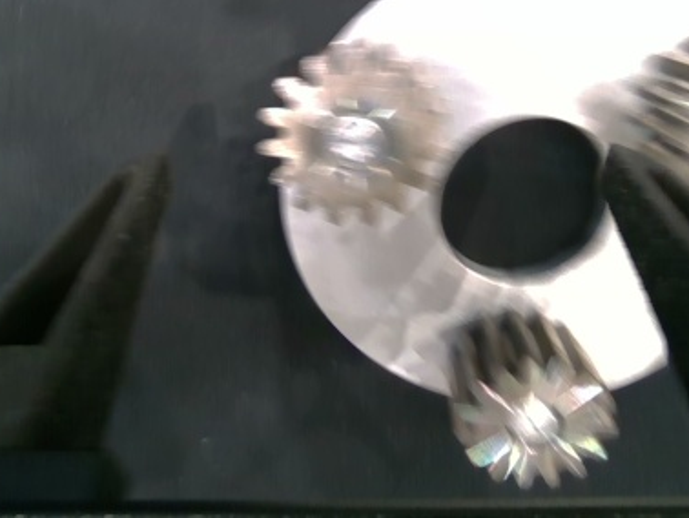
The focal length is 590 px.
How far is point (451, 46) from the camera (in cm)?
15.1
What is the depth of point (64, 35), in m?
0.167
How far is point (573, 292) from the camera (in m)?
0.172
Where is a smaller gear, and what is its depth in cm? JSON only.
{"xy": [356, 123], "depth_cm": 14.7}
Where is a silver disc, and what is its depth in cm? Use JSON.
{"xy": [538, 17], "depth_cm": 14.7}
